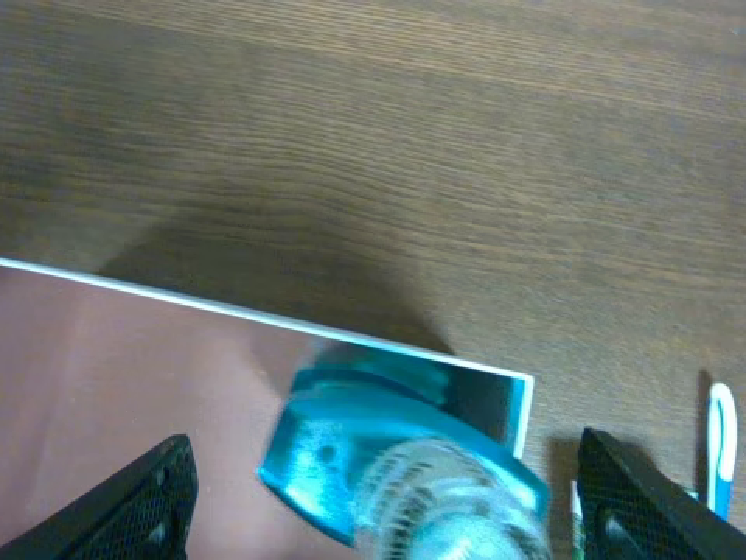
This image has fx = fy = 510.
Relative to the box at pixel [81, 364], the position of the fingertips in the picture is lower.
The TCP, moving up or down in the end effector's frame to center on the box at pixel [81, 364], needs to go 7.0 cm down.
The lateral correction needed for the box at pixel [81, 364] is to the left.
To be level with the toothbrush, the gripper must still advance 14.9 cm.
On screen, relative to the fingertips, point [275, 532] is lower.
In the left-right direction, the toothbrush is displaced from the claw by 18.9 cm right.
